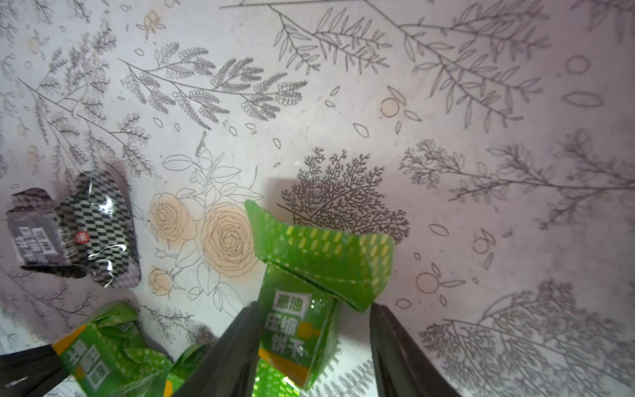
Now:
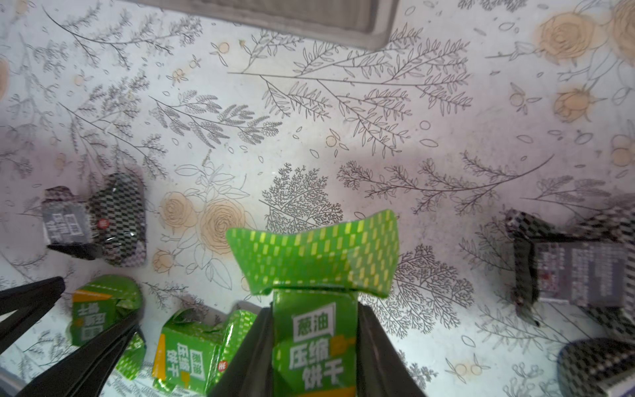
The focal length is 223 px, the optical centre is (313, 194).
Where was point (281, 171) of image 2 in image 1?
[308, 160]
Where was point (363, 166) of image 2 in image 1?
[447, 148]
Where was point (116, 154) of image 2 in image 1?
[91, 144]
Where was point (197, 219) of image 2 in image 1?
[197, 229]
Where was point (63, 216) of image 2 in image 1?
[31, 231]
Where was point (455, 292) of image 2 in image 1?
[611, 361]
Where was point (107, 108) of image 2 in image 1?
[72, 81]
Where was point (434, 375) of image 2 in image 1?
out of view
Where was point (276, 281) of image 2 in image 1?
moved
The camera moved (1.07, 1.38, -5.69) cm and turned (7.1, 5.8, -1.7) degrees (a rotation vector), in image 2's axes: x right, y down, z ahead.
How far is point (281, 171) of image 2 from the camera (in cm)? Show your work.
Same point in image 1: (308, 160)
Lens distortion: small
With the camera's turn undone = (308, 160) rotated by (-7.1, -5.8, 1.7) degrees = (286, 187)
Shift in y = 187 - 171 = 16 px
Pixels from centre = 187 - 194 = -7 px
Depth = (focal length * move down - pixels from centre * move ahead) / shift = (223 * 1.38 - (-7) * (-5.69)) / 16 = (307.74 - 39.83) / 16 = 267.91 / 16 = 16.7 cm
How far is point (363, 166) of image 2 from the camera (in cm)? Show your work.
Same point in image 1: (447, 148)
Lens distortion: small
With the camera's turn undone = (447, 148) rotated by (-7.1, -5.8, 1.7) degrees = (417, 181)
Shift in x = 417 - 363 = 54 px
Pixels from centre = 417 - 313 = 104 px
Depth = (focal length * move right - pixels from centre * move ahead) / shift = (223 * 1.07 - 104 * (-5.69)) / 54 = (238.61 - (-591.76)) / 54 = 830.37 / 54 = 15.4 cm
